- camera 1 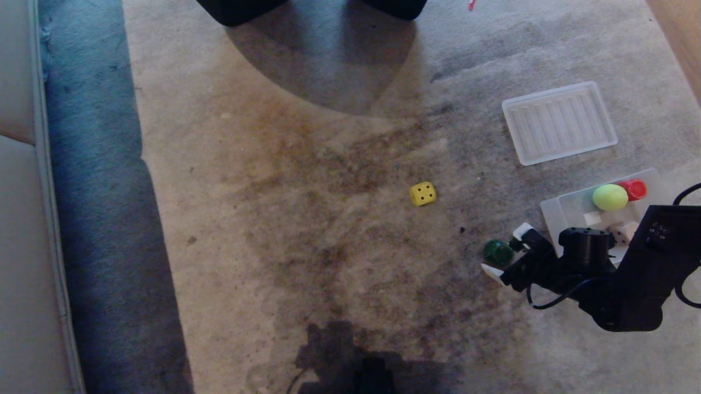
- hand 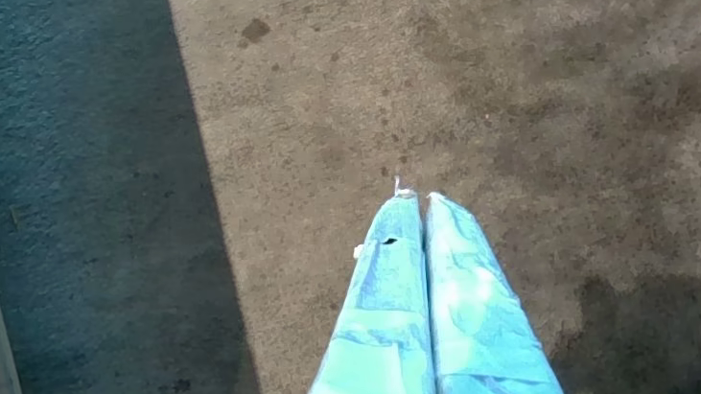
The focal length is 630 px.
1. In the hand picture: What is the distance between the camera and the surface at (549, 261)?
55.1 cm from the camera.
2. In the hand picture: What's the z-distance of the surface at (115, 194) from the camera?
It's roughly 56.9 cm from the lens.
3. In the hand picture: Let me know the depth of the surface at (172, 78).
I'd estimate 57.2 cm.
